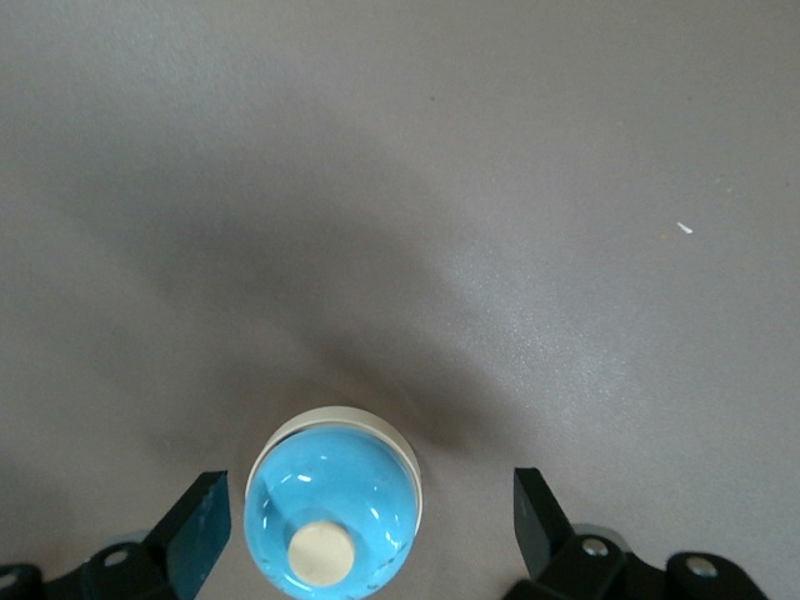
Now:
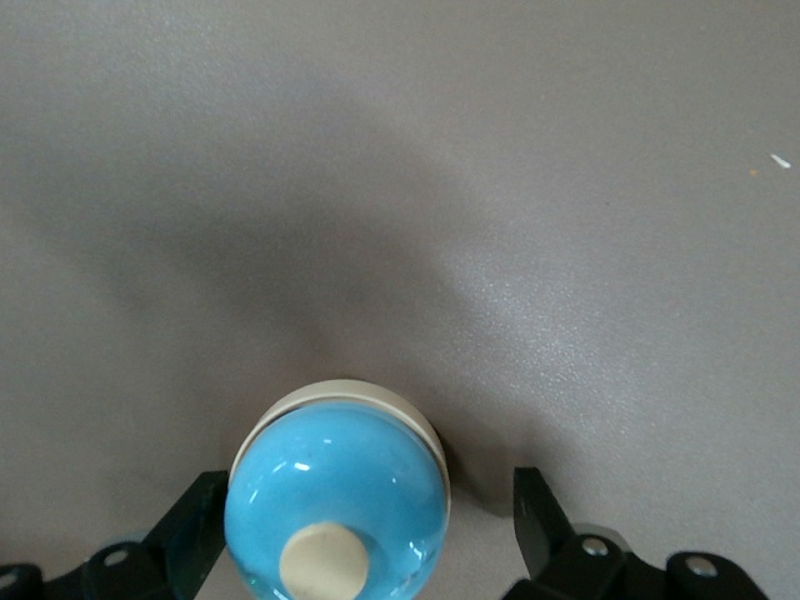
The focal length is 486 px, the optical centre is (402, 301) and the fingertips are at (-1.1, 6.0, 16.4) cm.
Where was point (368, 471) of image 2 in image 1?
[355, 481]
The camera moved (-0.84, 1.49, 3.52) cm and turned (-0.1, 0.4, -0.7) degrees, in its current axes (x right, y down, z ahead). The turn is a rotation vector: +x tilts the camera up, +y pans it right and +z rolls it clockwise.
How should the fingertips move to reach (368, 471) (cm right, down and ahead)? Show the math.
Match in image 1: (355, 481)
Lens distortion: small
Corrected for the turn = (355, 481) rotated by (0.1, -0.4, 0.7) degrees = (349, 480)
Disparity in x = 349 − 368 = -19 px
Pixels from centre = 349 − 402 = -53 px
Depth = (focal length × move right − pixels from centre × move ahead) / disparity = (486 × (-0.84) − (-53) × 3.52) / (-19) = (-408.24 − (-186.56)) / (-19) = -221.68 / (-19) = 11.7 cm
Right of the camera = (x − centre x) × depth / focal length = (368 − 402) × 11.7 / 486 = -0.8 cm
Down from the camera = (y − centre y) × depth / focal length = (471 − 301) × 11.7 / 486 = 4.1 cm
Offset = (right, down, depth) − fingertips = (-0.8, 4.1, 11.7) − (-1.1, 6.0, 16.4) = (0.3, -1.9, -4.7) cm
Would the fingertips close on that exact spot? no
